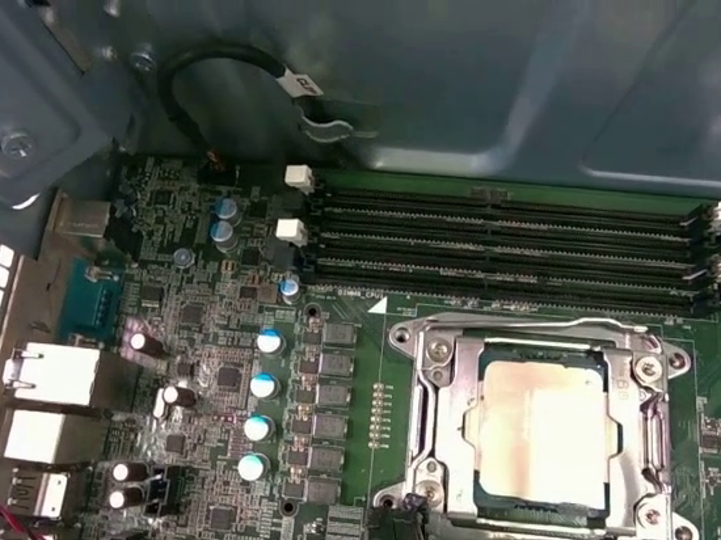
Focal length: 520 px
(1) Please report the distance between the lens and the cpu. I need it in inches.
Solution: 6.5
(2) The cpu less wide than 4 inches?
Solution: yes
